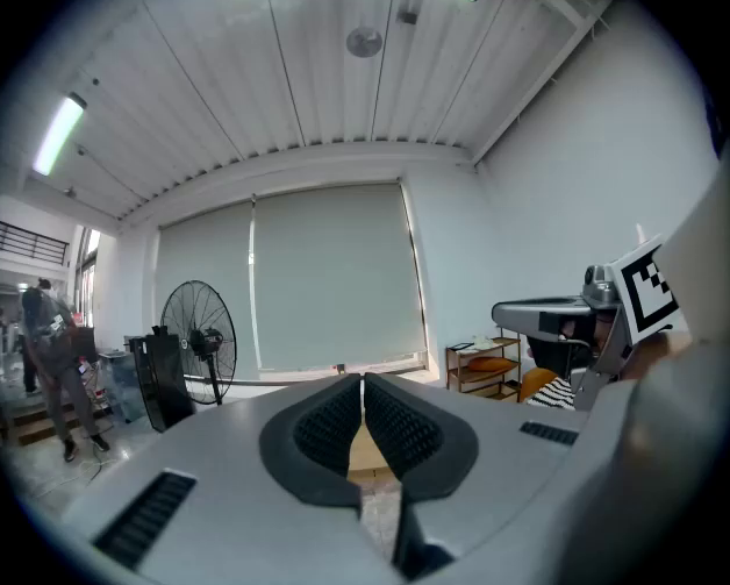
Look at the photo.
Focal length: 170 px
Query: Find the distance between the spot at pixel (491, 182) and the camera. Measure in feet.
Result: 6
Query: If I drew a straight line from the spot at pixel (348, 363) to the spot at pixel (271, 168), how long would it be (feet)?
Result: 8
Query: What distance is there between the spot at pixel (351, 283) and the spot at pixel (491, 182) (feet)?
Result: 7
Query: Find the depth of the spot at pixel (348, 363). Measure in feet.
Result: 6
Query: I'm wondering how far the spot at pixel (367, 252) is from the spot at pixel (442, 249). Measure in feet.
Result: 3
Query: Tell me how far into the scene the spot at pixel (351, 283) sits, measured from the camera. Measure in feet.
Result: 6
